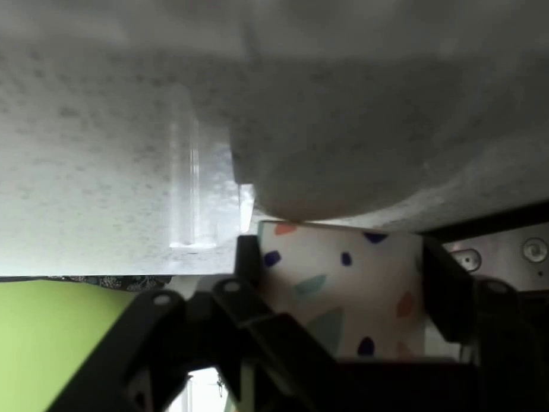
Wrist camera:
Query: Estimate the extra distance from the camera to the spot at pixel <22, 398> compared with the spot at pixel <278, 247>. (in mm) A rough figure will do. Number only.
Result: 1564
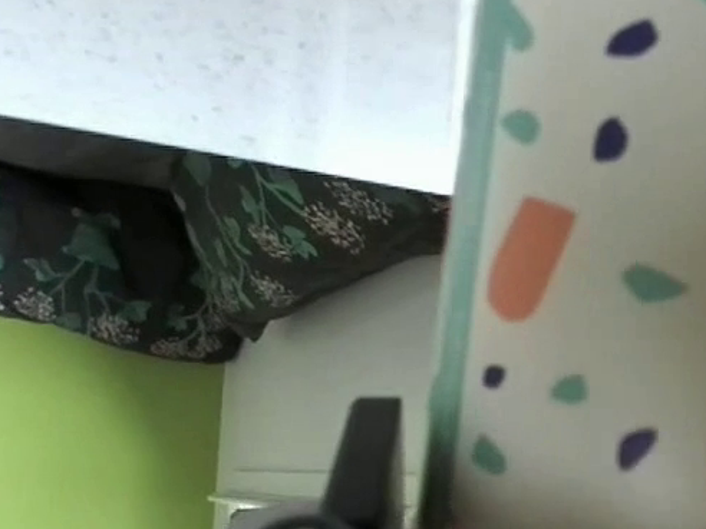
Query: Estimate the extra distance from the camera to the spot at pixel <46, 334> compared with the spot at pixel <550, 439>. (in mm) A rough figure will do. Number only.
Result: 1949
